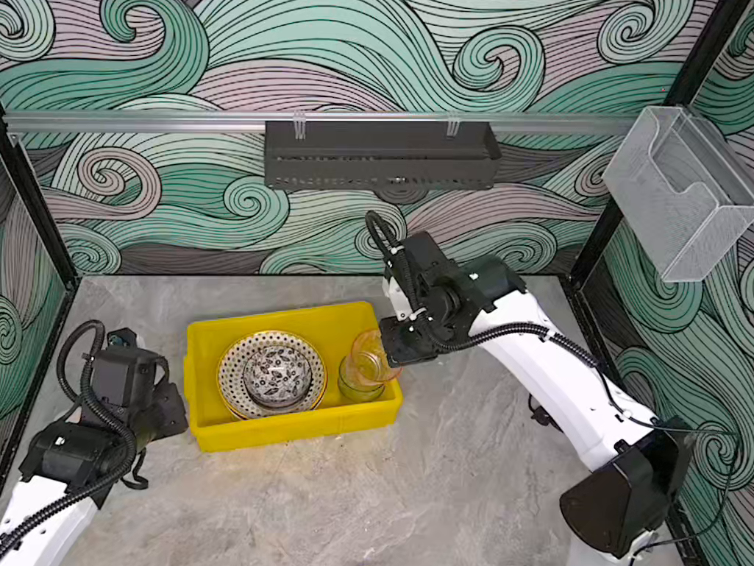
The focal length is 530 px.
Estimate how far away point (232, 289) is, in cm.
121.7
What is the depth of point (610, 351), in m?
1.16
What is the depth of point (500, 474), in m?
0.93
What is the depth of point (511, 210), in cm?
114.2
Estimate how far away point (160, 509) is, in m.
0.89
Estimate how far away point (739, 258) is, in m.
0.83
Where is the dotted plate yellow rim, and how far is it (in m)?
(265, 374), 0.959 m
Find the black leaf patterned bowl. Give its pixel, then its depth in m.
(276, 376), 0.965 m
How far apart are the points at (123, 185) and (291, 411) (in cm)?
58.7
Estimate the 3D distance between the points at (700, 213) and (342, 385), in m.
0.58
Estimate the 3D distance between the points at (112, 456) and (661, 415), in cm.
99.0
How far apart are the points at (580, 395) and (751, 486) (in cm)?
55.5
